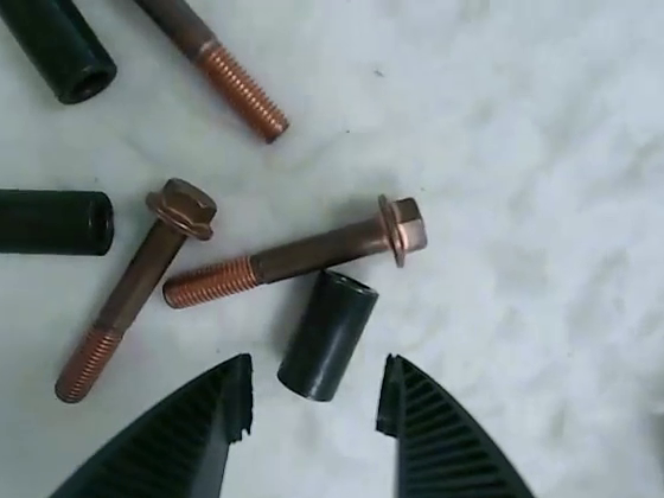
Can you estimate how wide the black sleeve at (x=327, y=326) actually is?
1.6 cm

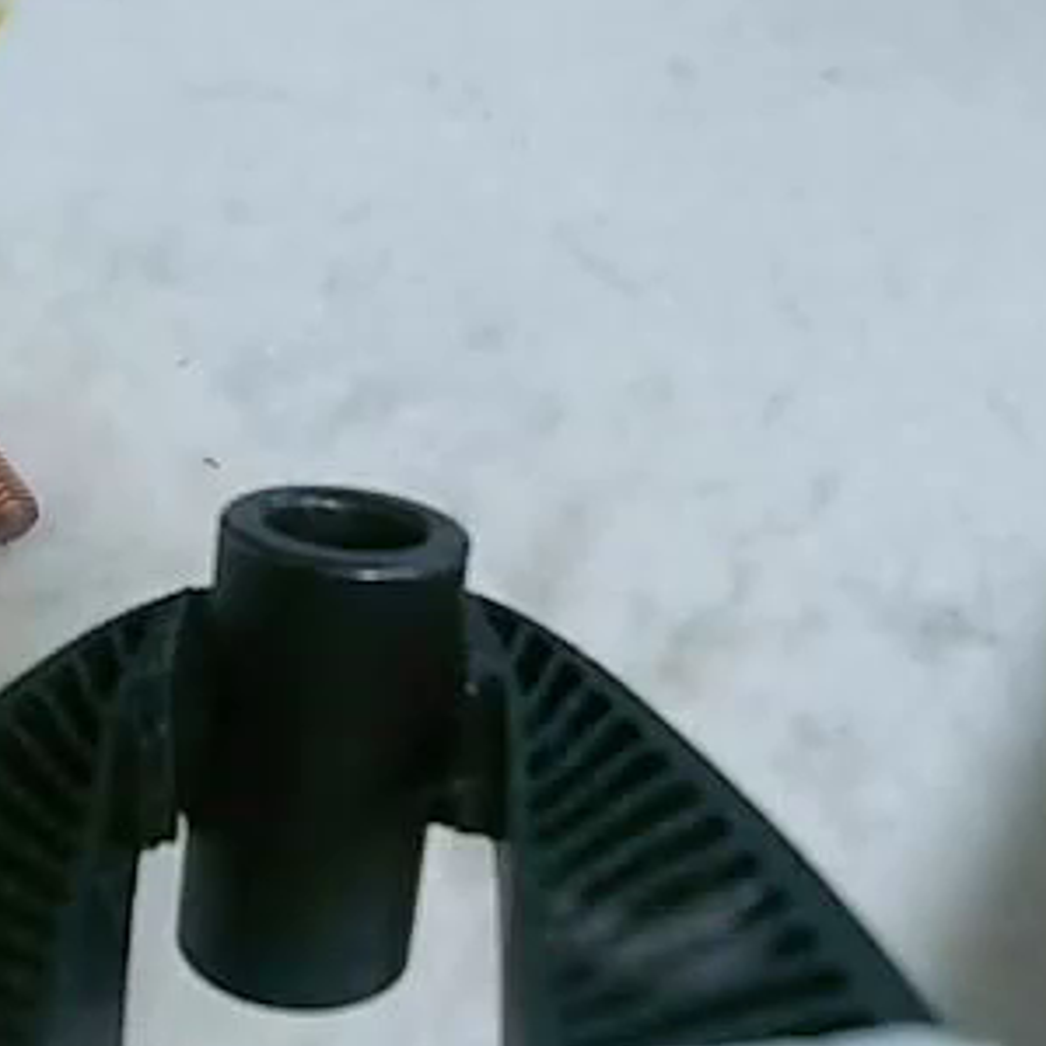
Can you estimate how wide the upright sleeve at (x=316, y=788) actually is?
2.2 cm

